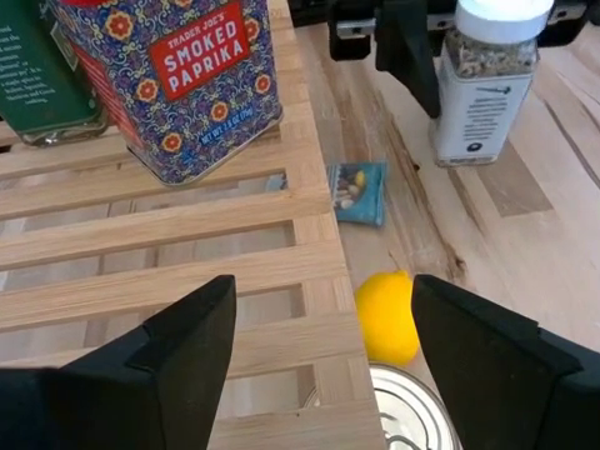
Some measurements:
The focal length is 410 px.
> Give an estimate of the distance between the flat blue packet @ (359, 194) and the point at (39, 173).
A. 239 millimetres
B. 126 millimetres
A
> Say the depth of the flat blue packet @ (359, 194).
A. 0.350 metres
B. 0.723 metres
A
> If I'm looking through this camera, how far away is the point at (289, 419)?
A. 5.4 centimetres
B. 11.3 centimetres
B
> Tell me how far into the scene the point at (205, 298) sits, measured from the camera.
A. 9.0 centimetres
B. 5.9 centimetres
A
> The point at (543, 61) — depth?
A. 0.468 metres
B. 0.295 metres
A
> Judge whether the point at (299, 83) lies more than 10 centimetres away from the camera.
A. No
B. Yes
B
